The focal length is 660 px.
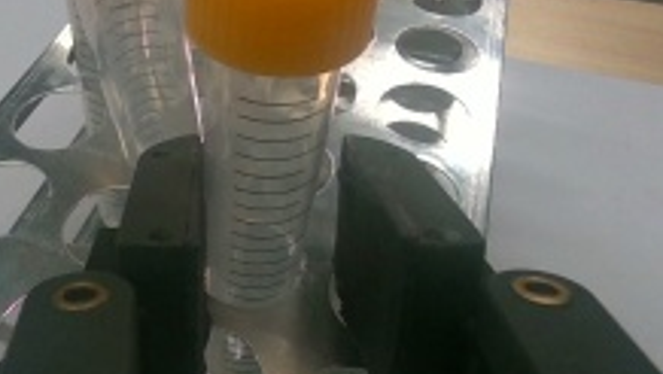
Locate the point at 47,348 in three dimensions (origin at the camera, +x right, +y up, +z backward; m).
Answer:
(-0.026, -0.015, -0.057)

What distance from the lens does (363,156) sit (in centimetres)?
8.9

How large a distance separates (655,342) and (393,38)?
4.58 inches

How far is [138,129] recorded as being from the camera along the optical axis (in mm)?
103

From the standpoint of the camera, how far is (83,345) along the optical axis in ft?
0.190

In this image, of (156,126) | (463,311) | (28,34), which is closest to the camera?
(463,311)

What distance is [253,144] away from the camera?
0.075 meters

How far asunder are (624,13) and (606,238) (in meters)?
0.178

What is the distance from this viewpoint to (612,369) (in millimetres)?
63

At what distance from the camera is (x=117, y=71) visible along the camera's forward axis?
3.77 inches

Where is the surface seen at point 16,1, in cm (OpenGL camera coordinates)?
(-14.4, 8.5, -28.5)

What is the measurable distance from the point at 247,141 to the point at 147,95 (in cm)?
3.2

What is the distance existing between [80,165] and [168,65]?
36mm

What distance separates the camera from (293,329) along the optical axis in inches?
3.62

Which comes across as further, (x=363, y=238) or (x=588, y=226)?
(x=588, y=226)

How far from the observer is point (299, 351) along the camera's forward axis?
0.295ft

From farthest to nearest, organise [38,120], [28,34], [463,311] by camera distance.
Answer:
[28,34] > [38,120] > [463,311]

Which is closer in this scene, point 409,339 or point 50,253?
point 409,339

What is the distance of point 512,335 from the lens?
0.219 feet

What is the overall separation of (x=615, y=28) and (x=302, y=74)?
32.0cm

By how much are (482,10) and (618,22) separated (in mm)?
211

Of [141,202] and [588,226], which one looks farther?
[588,226]

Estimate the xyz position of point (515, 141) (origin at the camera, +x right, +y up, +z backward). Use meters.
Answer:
(0.064, 0.016, -0.252)
